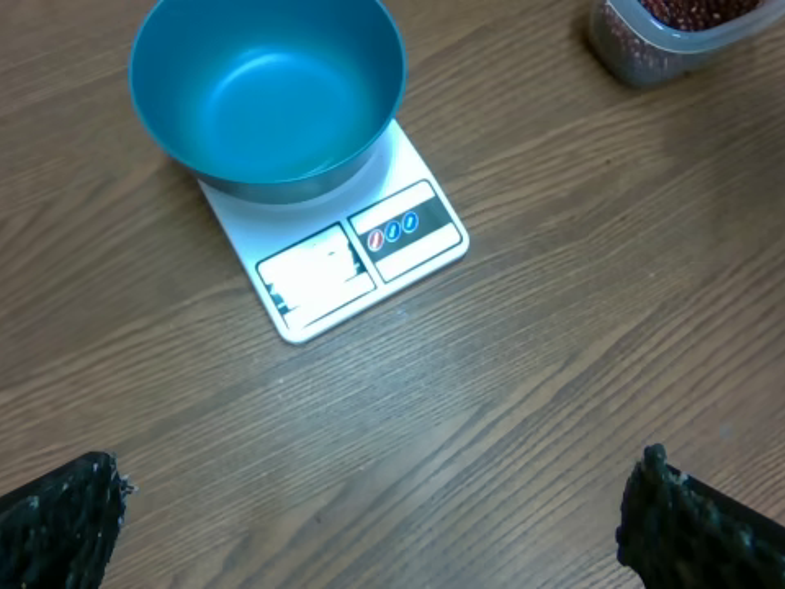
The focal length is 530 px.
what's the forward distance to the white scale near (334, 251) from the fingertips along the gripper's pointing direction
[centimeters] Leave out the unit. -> 27.9
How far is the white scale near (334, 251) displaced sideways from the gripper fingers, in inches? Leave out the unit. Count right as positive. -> -1.3
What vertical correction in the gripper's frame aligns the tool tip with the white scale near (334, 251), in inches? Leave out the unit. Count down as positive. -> 2.5
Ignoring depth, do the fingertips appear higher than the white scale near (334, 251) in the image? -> no
